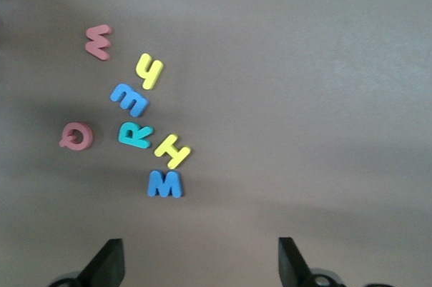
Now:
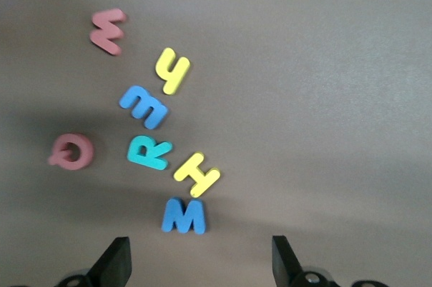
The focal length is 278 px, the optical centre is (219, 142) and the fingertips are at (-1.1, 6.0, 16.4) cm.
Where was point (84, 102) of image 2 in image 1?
[84, 97]
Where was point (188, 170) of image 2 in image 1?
[165, 148]
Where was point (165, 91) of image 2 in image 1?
[144, 86]
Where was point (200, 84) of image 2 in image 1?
[172, 80]
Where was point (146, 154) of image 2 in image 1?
[133, 136]
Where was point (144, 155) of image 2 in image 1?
[131, 137]
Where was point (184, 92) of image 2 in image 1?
[160, 87]
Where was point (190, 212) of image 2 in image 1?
[168, 181]
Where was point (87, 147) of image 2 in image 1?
[88, 132]
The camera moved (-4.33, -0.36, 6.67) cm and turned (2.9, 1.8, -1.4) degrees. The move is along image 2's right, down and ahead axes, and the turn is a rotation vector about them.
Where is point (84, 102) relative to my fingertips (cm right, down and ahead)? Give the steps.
Match in image 1: (84, 97)
Lens distortion: small
Corrected for the turn = (84, 97) rotated by (-2.9, -1.8, 1.4) degrees = (75, 107)
Shift in x = 75 - 84 = -9 px, too small to triangulate
Depth by eye ≈ 24.0 cm
Right of the camera ≈ -11.8 cm
Down from the camera ≈ -3.5 cm
From the fingertips = (right, down, depth) - fingertips = (-11.8, -3.5, 24.0) - (-1.1, 6.0, 16.4) = (-10.7, -9.5, 7.6) cm
Between the fingers? no
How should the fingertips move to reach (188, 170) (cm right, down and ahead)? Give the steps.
Match in image 1: (165, 148)
Lens distortion: small
Corrected for the turn = (165, 148) rotated by (-2.9, -1.8, 1.4) degrees = (155, 161)
Shift in x = 155 - 188 = -33 px
Pixels from centre = 155 - 219 = -64 px
Depth = (focal length × move right - pixels from centre × move ahead) / shift = (278 × (-4.33) - (-64) × 6.67) / (-33) = (-1203.74 - (-426.88)) / (-33) = -776.86 / (-33) = 23.5 cm
Right of the camera = (x - centre x) × depth / focal length = (188 - 219) × 23.5 / 278 = -2.6 cm
Down from the camera = (y - centre y) × depth / focal length = (170 - 142) × 23.5 / 278 = 2.4 cm
From the fingertips = (right, down, depth) - fingertips = (-2.6, 2.4, 23.5) - (-1.1, 6.0, 16.4) = (-1.5, -3.6, 7.1) cm
Between the fingers? no
